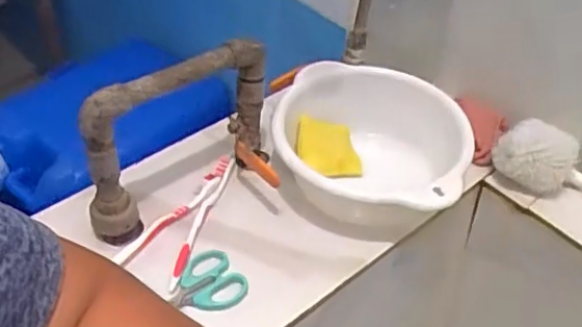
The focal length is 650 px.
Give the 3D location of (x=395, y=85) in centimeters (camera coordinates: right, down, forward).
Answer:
(12.4, -9.2, 76.7)

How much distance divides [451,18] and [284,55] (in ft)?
1.657

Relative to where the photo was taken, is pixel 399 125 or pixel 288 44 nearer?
pixel 399 125

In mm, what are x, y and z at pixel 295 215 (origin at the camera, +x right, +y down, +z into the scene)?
(5, 55, 695)

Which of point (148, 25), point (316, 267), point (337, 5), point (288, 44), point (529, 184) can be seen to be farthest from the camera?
point (148, 25)

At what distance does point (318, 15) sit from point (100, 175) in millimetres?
566

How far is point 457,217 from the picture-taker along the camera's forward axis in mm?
760

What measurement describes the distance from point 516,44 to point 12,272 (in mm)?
656

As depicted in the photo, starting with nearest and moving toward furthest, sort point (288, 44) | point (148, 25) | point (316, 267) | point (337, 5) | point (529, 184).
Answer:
point (316, 267) < point (529, 184) < point (337, 5) < point (288, 44) < point (148, 25)

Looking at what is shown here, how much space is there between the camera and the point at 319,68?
77.7 centimetres

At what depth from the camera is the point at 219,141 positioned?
30.69 inches

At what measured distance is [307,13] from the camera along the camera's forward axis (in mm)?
1079

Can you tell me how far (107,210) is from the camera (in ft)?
2.047

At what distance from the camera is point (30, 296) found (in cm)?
29.3

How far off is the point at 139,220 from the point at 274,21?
612 mm

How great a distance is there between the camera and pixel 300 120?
74.7cm

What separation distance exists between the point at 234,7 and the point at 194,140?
0.565 meters

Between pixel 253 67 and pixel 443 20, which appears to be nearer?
pixel 253 67

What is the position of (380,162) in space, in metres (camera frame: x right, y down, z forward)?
(0.110, -0.001, 0.791)

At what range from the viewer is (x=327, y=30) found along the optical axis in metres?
1.064

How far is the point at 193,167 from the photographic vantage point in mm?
749

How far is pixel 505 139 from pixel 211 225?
1.113 feet

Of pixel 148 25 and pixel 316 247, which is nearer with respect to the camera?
pixel 316 247
